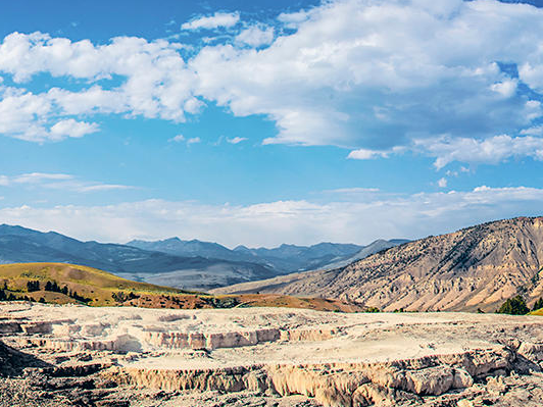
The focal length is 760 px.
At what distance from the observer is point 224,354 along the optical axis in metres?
46.0

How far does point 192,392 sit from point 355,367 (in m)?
8.55

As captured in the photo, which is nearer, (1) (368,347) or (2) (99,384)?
(2) (99,384)

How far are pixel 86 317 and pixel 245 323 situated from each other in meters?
11.2

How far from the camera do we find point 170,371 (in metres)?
38.4

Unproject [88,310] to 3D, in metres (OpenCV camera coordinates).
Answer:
(-13.43, 7.85, 54.12)

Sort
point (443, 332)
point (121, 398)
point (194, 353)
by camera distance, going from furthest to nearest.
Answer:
point (443, 332)
point (194, 353)
point (121, 398)

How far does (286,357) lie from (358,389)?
6.32m

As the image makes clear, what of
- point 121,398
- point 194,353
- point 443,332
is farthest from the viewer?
point 443,332

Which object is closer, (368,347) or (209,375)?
(209,375)

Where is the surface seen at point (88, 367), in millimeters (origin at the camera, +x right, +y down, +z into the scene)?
(-9997, 8945, 40309)

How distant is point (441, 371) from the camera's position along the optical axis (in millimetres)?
41784

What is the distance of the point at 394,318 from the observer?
58758 millimetres

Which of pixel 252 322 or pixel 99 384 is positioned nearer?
pixel 99 384

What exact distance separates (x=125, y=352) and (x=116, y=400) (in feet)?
34.4

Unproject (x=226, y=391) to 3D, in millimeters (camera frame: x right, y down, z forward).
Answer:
(-2374, 9484, 38232)

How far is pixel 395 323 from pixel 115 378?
78.1 ft

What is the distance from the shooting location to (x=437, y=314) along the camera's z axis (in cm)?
6180

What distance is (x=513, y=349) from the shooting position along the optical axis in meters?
50.6

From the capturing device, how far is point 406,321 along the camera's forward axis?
5691 centimetres

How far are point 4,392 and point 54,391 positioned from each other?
2.54 m

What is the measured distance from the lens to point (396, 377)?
130 feet

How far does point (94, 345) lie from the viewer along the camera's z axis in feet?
148
